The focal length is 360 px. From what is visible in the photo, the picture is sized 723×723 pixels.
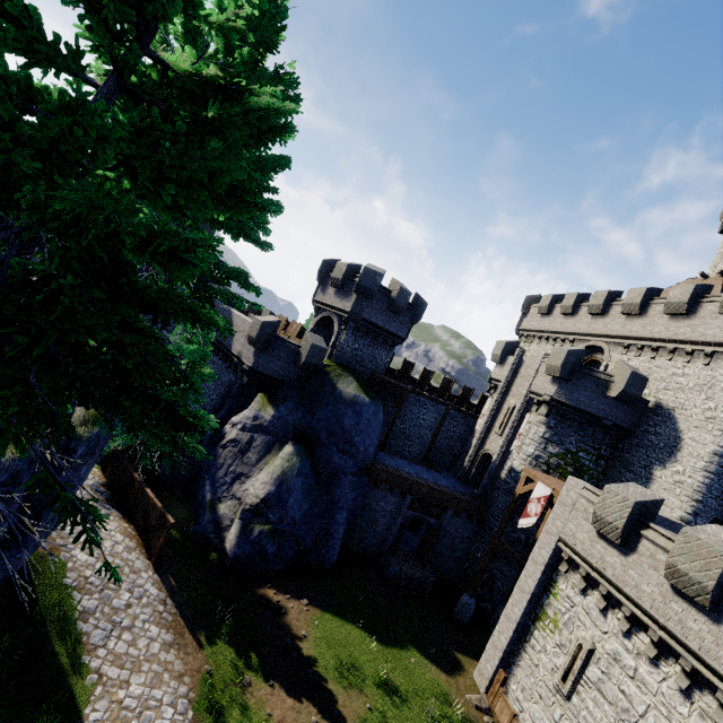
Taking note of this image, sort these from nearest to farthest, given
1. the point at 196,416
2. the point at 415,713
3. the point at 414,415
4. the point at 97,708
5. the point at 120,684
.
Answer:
the point at 196,416, the point at 97,708, the point at 120,684, the point at 415,713, the point at 414,415

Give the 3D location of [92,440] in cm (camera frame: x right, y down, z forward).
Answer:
(-636, 185, 853)

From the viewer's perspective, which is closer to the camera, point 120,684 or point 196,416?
point 196,416

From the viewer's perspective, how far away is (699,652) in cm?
1054

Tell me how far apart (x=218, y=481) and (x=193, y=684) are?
9207mm

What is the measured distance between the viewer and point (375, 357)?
1062 inches

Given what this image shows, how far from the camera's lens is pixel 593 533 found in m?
14.8

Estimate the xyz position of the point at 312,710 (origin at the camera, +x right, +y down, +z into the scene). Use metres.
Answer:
(-1.77, 12.53, 12.99)

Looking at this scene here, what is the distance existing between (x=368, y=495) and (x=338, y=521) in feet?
8.79

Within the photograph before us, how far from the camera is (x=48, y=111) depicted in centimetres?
273

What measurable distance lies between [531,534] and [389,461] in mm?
9838

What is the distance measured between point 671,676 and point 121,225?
710 inches

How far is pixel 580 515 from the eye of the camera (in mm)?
15672

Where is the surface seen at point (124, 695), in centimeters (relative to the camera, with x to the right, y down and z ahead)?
(-702, 991, 1073)

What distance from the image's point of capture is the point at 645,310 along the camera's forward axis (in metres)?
23.9

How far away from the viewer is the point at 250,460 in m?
20.3

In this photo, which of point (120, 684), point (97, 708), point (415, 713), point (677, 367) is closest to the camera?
point (97, 708)

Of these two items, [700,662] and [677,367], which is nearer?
[700,662]

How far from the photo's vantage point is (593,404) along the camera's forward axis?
21703mm

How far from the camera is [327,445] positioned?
21.8 metres

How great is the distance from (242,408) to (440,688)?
17.5 meters

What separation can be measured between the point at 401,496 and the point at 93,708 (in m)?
16.7

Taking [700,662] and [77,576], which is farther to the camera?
[77,576]
